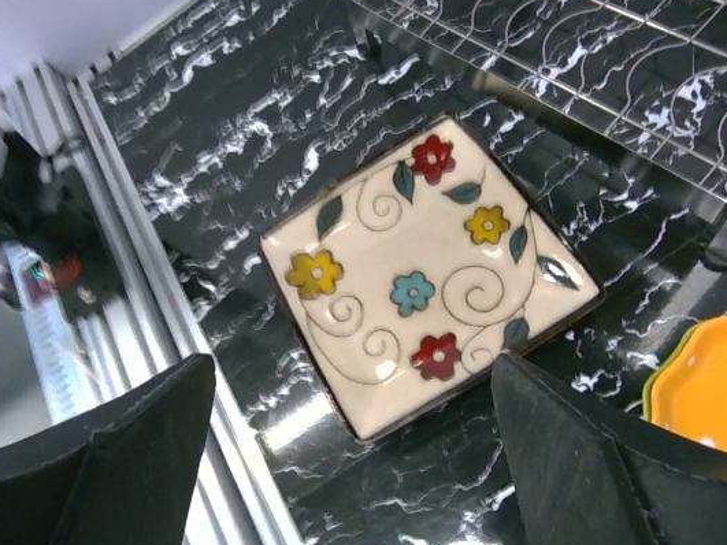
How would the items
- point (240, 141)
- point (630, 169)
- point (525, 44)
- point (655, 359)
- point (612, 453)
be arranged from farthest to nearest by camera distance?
point (240, 141) → point (525, 44) → point (630, 169) → point (655, 359) → point (612, 453)

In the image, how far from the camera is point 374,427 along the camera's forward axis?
0.38 meters

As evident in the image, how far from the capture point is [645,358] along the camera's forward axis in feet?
1.24

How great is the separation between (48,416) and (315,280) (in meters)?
0.30

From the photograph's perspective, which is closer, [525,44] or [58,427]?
[58,427]

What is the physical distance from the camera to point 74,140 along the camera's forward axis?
0.65 metres

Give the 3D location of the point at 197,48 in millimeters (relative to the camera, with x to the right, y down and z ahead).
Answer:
(-198, -267, 648)

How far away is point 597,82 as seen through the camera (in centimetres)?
47.4

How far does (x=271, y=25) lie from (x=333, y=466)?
491 mm

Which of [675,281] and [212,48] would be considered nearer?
[675,281]

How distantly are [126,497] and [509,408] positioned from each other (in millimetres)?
87

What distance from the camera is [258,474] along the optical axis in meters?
0.43

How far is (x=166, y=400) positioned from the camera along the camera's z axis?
0.359 feet

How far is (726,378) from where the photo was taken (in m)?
0.34

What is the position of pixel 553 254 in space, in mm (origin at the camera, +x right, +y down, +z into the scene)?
(140, -13, 397)

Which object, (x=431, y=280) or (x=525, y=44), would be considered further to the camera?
(x=525, y=44)

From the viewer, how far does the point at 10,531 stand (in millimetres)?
60

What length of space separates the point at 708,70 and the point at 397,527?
1.452 ft

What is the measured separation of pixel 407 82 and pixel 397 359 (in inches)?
11.19

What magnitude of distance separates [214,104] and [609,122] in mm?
407

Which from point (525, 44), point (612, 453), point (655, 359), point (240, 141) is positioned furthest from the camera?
point (240, 141)

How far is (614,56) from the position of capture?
47.8 centimetres

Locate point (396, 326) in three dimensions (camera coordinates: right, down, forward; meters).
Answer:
(0.025, 0.042, 0.417)
